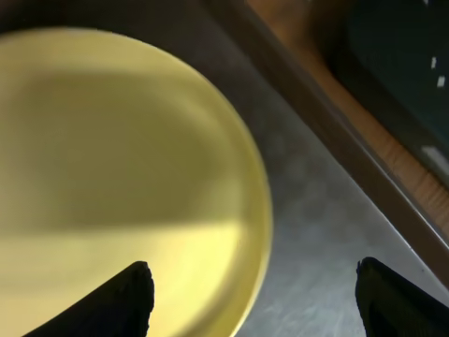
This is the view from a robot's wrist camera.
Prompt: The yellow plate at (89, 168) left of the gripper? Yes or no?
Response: yes

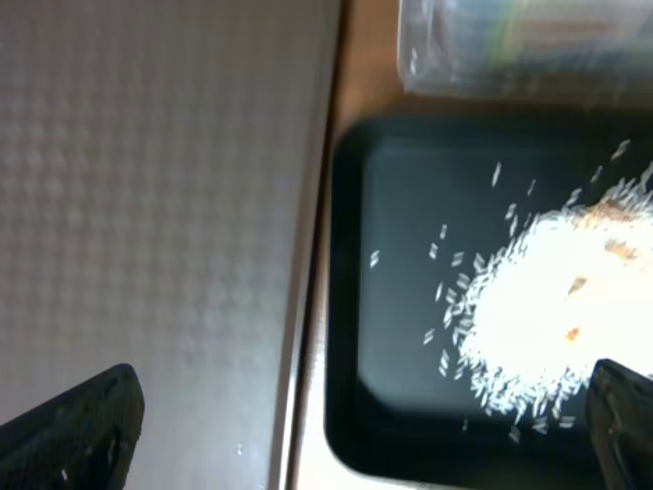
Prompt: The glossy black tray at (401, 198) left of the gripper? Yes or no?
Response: no

